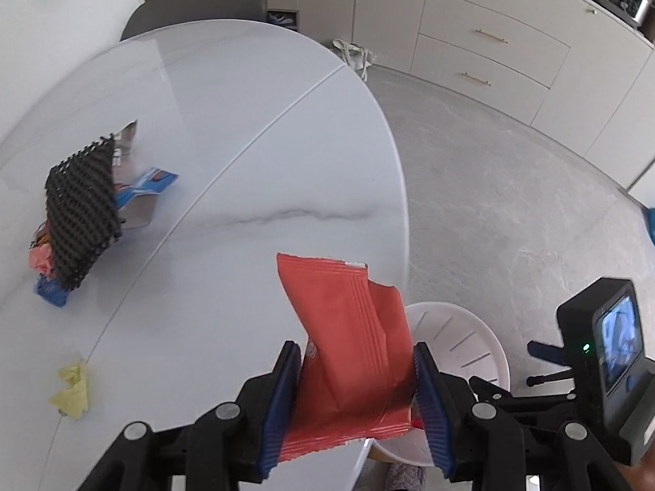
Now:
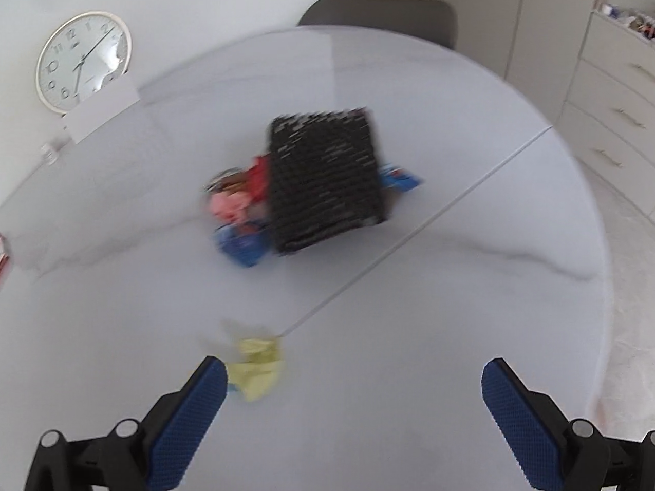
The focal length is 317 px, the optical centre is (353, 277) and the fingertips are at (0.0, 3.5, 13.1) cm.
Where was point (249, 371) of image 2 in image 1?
[68, 394]
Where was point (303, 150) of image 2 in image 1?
[67, 191]
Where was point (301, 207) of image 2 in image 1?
[69, 245]
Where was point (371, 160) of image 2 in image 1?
[108, 182]
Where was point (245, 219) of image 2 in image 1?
[50, 267]
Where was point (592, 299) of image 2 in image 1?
[378, 234]
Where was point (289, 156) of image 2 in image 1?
[61, 199]
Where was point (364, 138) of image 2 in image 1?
[109, 161]
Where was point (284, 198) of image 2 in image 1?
[60, 241]
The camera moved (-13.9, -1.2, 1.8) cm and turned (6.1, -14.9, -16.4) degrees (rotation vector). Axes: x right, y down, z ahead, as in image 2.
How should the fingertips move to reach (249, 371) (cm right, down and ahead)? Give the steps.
In image 1: (68, 394)
Lens distortion: too large to triangulate
Depth by eye ≈ 20.6 cm
Right of the camera ≈ -7.3 cm
Down from the camera ≈ 6.5 cm
Offset = (right, down, depth) - fingertips = (-7.3, 6.5, 20.6) - (0.0, 3.5, 13.1) = (-7.3, 3.0, 7.5) cm
Would the fingertips close on that exact spot? no
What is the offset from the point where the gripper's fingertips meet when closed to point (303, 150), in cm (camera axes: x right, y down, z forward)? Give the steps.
In image 1: (67, 191)
Lens distortion: too large to triangulate
Depth by eye ≈ 25.0 cm
Right of the camera ≈ -4.2 cm
Down from the camera ≈ -10.8 cm
Offset = (right, down, depth) - fingertips = (-4.2, -10.8, 25.0) - (0.0, 3.5, 13.1) = (-4.2, -14.3, 11.9) cm
Would the fingertips close on that exact spot? no
